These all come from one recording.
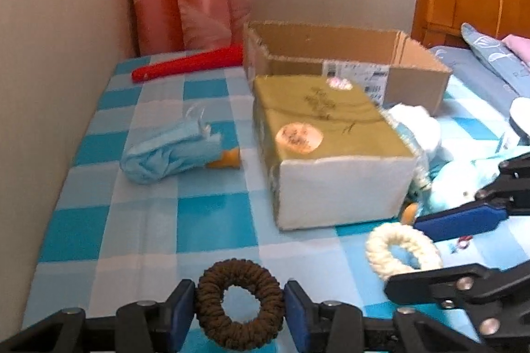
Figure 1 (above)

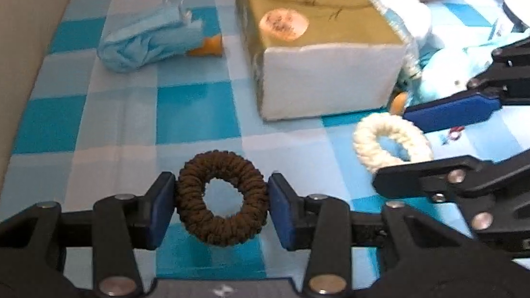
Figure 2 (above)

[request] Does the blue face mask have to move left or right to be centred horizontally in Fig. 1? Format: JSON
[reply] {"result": "right"}
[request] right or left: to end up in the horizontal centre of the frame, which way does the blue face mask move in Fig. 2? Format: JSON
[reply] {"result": "right"}
